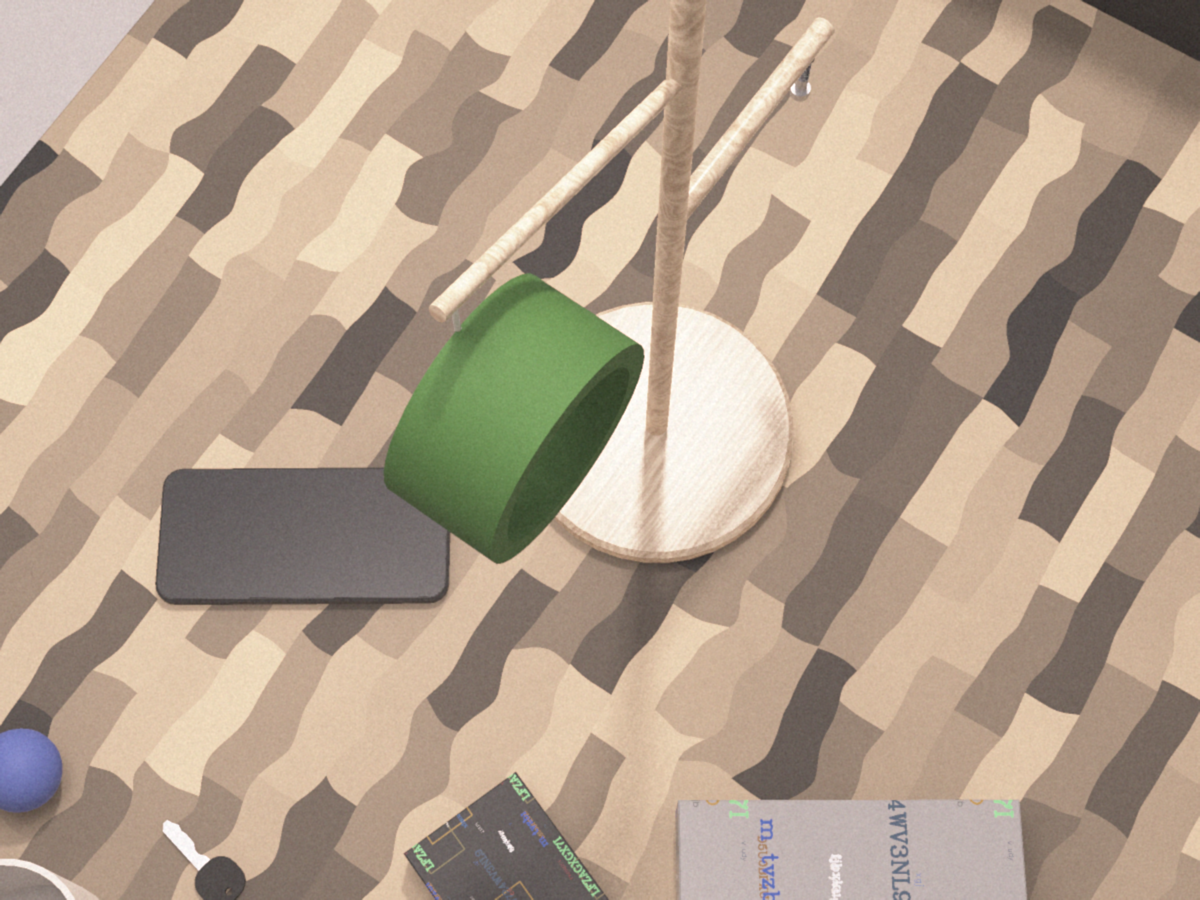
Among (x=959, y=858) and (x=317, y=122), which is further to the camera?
(x=317, y=122)

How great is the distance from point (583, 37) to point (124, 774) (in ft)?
1.675

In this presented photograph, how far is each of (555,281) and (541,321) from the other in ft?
1.448

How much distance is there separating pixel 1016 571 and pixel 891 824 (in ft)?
0.555

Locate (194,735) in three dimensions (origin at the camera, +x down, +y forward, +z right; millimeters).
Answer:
(152, 1016, -216)

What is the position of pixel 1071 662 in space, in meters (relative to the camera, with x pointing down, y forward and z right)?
(0.115, 1.029, 0.254)

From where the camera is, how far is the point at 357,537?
1045mm

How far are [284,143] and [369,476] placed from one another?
0.728 feet

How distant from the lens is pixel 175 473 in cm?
105.8

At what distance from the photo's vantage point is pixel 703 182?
827mm

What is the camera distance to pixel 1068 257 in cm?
111.2

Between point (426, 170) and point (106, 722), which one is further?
point (426, 170)

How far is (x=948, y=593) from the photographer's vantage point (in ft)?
3.421

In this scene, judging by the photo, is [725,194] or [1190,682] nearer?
[1190,682]

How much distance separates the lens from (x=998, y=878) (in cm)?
95.4

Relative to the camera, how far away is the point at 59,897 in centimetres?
98.3

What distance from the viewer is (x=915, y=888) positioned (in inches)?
37.48
